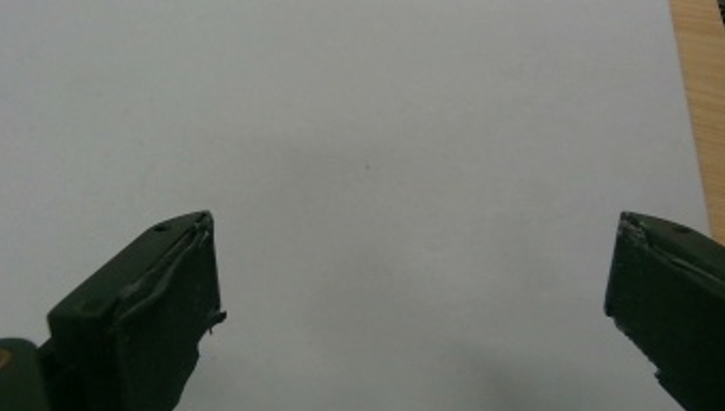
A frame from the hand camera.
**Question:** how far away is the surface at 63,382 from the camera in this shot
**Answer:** Around 6.1cm.

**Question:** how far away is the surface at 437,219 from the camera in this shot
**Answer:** Around 15.4cm.

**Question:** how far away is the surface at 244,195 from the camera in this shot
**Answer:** Around 15.8cm.

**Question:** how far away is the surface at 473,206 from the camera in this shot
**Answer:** Around 15.7cm.

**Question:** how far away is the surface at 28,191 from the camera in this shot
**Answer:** Around 15.8cm.

